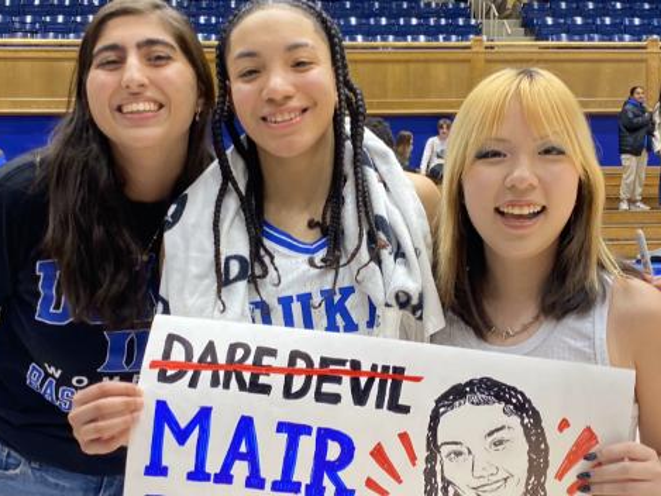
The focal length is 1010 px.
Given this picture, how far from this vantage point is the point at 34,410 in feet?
5.32

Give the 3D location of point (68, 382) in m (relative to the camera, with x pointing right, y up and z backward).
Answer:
(-0.42, -0.21, -1.60)

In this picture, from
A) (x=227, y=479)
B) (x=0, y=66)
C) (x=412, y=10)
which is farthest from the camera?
(x=412, y=10)

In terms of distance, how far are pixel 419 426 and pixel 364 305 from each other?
0.64 ft

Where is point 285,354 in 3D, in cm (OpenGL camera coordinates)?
(-7, -15, -146)

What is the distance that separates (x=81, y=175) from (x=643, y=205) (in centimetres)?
1033

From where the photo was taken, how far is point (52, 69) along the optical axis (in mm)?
11256

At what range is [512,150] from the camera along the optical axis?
1456 mm

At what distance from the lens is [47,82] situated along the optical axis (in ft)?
37.0

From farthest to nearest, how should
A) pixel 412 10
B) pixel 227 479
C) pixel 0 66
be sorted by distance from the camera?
pixel 412 10
pixel 0 66
pixel 227 479

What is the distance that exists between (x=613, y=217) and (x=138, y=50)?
9.81 metres

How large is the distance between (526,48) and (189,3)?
4138mm

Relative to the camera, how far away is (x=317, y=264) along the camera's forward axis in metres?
1.51

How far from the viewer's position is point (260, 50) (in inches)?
59.3

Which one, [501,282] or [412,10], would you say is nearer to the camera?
[501,282]

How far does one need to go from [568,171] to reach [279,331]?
472 mm

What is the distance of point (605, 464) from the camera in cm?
140

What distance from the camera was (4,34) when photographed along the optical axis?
1188 cm

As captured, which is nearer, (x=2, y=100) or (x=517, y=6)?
(x=2, y=100)

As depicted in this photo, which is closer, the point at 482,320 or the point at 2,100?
the point at 482,320

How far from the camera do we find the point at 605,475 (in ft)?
4.54

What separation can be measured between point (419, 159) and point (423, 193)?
1042 cm

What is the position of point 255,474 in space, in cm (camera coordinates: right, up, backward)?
(-11, -33, -146)
